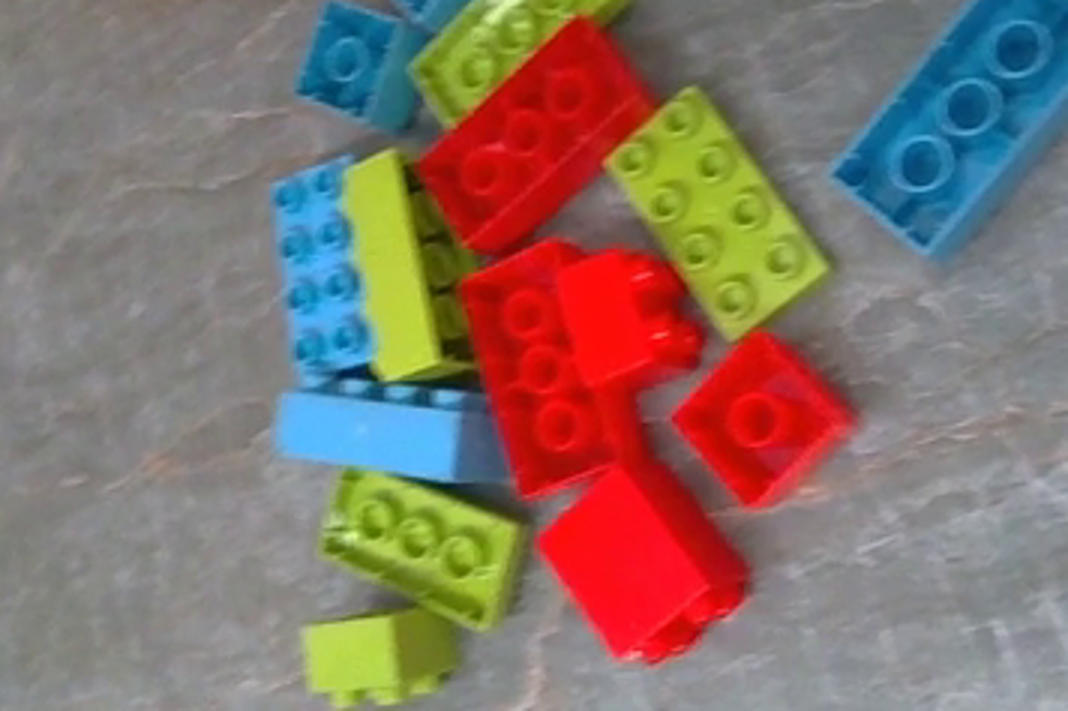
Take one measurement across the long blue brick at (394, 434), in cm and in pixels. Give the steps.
Physical size ≈ 2.4 cm
Endpoints: (389, 472), (401, 386)
Size in pixels = sqrt((401 - 389)^2 + (472 - 386)^2) = 87 px
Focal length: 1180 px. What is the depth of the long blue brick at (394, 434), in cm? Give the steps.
Depth = focal length * physical size / size in pixels = 1180 * 2.4 / 87 = 32.6 cm
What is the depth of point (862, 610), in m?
0.292
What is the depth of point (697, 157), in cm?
30.5
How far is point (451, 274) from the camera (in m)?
0.341
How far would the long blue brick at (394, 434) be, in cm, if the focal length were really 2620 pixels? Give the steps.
Depth = focal length * physical size / size in pixels = 2620 * 2.4 / 87 = 72.3 cm
